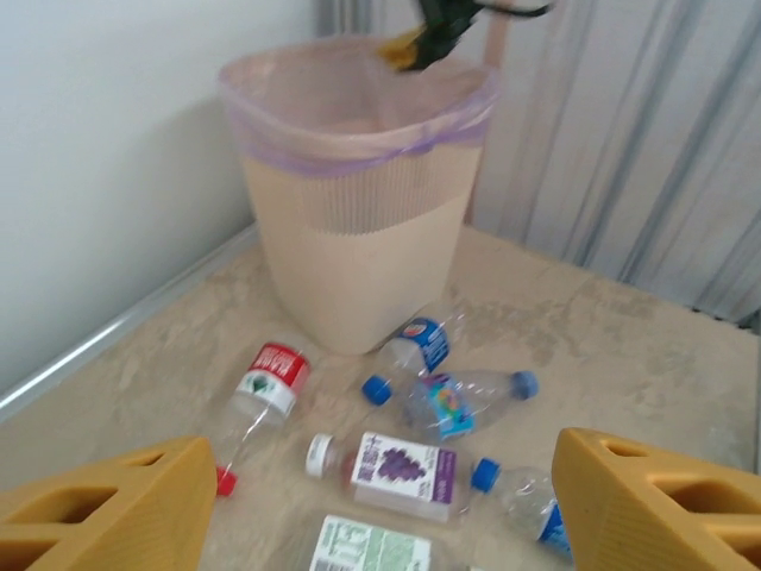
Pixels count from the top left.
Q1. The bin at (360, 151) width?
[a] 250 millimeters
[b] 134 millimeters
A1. a

